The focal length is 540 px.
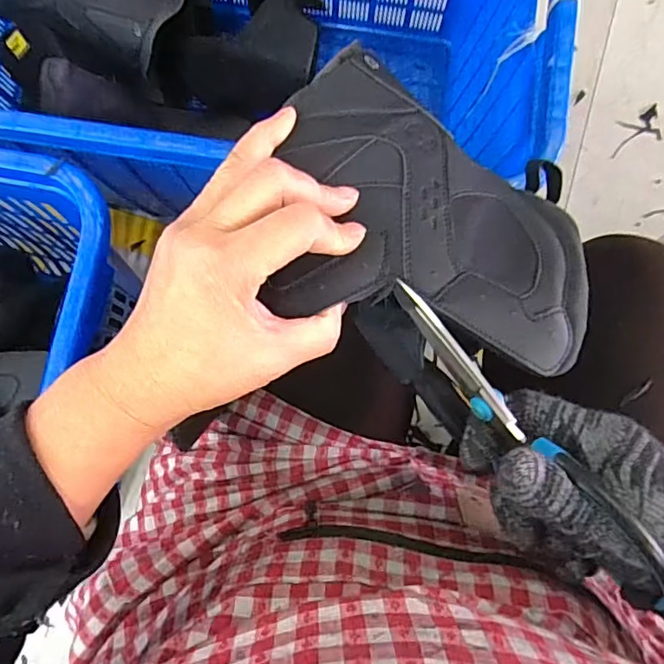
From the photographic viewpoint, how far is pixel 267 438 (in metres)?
0.384

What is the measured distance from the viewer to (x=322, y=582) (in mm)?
273

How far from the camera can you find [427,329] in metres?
0.275

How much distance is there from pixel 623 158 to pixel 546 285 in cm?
80.4

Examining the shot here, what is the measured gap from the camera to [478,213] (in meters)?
0.298

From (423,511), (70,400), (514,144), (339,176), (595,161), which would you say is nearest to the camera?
(70,400)

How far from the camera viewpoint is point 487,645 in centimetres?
19.9

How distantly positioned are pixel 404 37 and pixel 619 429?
870mm

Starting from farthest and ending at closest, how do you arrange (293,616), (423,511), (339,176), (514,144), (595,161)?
1. (595,161)
2. (514,144)
3. (423,511)
4. (339,176)
5. (293,616)

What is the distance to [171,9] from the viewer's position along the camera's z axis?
672mm

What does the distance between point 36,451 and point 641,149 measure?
103.2cm

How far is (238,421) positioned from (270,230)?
0.197 metres

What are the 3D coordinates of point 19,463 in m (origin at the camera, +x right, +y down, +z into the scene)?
(-0.136, 0.057, 0.234)

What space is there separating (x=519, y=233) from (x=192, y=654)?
259mm

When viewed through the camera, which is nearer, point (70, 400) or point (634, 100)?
point (70, 400)

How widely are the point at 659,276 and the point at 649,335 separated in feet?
0.150

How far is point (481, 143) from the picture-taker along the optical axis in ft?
2.308

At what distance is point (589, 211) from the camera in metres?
0.923

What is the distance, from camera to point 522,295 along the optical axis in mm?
282

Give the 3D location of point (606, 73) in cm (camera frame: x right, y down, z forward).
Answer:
(48.3, -45.6, 95.0)

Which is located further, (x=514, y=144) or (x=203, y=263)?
(x=514, y=144)

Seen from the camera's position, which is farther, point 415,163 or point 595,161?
point 595,161

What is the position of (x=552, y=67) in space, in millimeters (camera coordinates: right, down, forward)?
(219, -263, 535)
